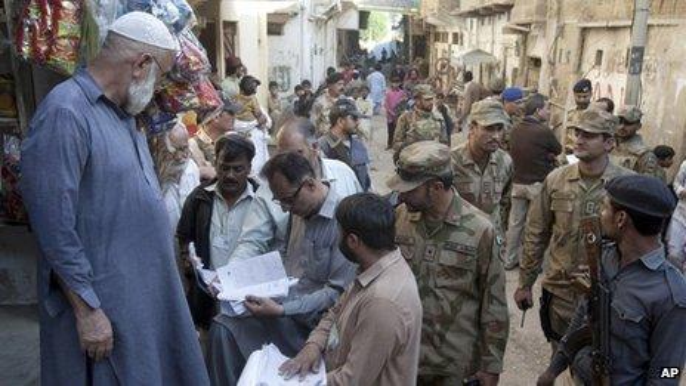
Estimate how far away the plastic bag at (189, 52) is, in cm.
295.8
